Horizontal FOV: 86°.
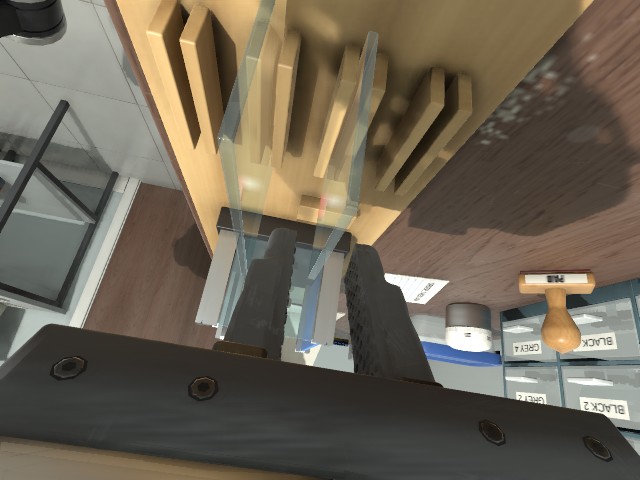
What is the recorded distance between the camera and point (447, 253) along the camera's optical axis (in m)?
0.338

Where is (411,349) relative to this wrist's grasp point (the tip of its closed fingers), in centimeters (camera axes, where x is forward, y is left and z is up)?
(-5.8, -2.5, -2.3)

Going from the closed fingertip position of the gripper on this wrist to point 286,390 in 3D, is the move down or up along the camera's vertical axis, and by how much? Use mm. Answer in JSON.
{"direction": "down", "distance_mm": 19}

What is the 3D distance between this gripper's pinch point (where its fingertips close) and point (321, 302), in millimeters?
137

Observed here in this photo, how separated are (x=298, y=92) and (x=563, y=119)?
12.9cm

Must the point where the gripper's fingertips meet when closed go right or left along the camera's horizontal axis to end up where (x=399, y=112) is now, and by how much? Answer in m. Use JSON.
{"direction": "right", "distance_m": 0.038}

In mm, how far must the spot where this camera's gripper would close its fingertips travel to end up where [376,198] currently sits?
107

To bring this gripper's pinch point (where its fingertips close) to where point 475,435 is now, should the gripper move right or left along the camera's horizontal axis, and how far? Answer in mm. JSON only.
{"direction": "right", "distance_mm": 26}

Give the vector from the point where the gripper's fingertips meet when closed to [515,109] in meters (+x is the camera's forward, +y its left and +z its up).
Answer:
(0.012, -0.094, 0.070)

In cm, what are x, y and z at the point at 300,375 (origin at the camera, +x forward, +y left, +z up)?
(6.2, 0.4, -2.5)

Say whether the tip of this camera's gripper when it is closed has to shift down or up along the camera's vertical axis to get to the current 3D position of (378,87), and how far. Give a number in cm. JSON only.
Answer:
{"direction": "up", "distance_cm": 6.6}

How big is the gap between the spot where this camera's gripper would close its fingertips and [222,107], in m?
0.096

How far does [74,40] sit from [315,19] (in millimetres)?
1379

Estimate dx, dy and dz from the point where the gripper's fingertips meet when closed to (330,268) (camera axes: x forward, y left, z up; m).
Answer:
(0.141, -0.008, -0.017)

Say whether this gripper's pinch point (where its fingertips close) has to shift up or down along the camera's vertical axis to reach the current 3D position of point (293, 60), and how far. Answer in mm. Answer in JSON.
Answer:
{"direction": "up", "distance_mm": 75}

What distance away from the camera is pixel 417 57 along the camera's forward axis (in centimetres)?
13.8

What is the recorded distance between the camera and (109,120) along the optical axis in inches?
57.89

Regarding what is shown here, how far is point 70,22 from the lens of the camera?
1.048 metres

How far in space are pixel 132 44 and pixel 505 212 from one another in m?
0.254

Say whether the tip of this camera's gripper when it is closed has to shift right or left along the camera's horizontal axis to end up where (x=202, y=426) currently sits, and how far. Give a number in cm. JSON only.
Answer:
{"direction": "left", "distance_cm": 1.8}
